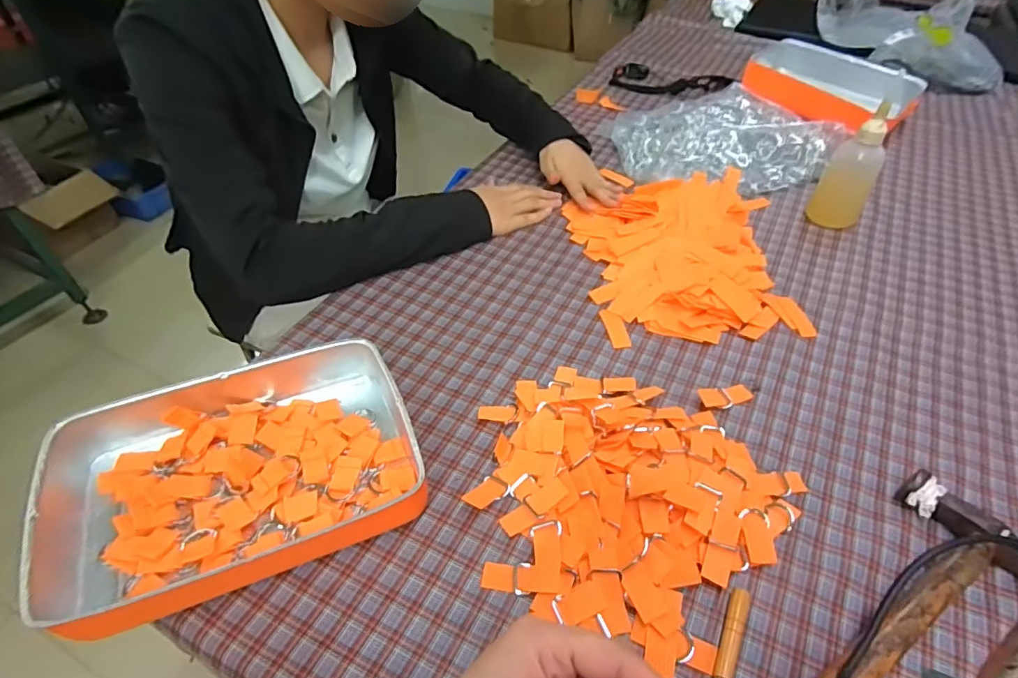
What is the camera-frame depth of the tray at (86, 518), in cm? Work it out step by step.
Opposite edges: (19, 560), (412, 421)
Physical span across the line of sight ≈ 34.4 cm
Span in pixels = √((412 - 19)² + (560 - 421)²) = 417 px
Focal length ≈ 510 px
Distance from the camera = focal length × physical span / span in pixels = 510 × 34.4 / 417 = 42.1 cm
